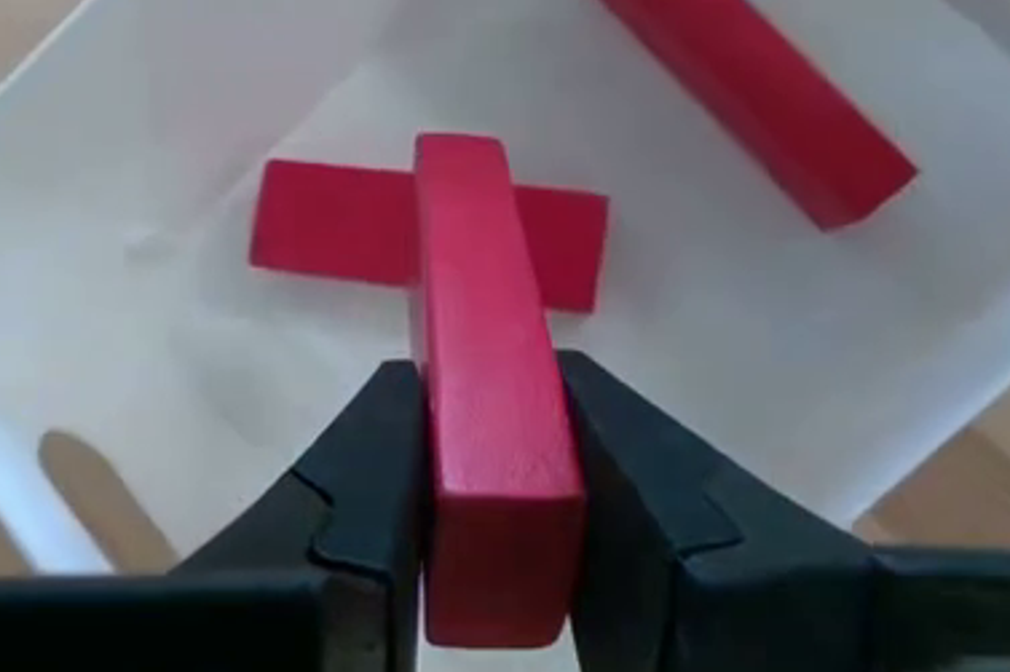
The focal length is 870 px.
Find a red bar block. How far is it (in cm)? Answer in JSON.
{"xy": [837, 164], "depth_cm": 16.9}
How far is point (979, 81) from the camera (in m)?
0.18
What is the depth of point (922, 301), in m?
0.18
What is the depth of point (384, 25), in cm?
20.3
